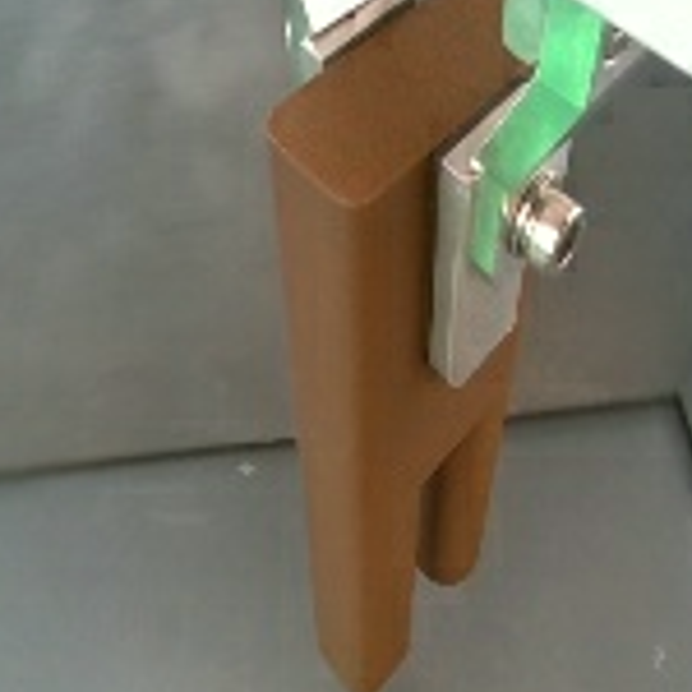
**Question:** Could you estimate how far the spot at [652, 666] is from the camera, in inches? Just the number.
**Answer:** 13.0

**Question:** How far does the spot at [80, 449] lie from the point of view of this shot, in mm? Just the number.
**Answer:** 370

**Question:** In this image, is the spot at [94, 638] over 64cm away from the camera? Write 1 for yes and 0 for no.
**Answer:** 0

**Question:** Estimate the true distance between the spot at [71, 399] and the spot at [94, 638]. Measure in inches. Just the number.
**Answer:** 3.6

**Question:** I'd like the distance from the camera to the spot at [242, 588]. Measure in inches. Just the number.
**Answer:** 13.6

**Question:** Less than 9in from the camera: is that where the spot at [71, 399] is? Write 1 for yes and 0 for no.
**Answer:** 0

